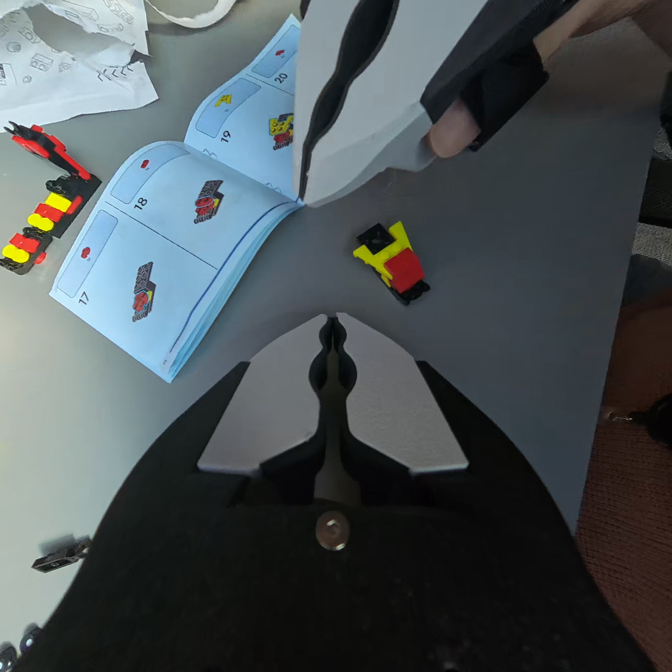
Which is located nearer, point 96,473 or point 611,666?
point 611,666

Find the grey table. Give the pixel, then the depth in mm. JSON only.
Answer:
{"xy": [509, 254], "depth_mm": 160}

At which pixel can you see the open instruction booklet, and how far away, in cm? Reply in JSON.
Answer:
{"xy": [170, 251], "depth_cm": 15.8}

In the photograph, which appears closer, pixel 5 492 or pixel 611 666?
pixel 611 666

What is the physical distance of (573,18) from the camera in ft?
0.307

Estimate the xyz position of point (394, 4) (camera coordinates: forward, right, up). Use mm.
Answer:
(84, 17, 99)

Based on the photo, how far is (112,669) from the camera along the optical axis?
3.6cm

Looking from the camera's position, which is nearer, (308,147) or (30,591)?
(308,147)

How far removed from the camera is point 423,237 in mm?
166

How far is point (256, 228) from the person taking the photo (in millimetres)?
154

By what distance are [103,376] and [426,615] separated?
0.186 meters

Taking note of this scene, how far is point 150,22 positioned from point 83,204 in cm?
17.1

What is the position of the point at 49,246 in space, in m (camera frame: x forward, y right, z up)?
(0.183, -0.186, 0.058)

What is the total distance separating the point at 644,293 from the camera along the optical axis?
21.7 centimetres

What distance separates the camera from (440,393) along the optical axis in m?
0.083

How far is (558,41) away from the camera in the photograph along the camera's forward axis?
98 millimetres

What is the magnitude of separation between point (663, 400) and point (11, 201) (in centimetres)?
40.5

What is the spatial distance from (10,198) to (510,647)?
12.70 inches

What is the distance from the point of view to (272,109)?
0.191 meters
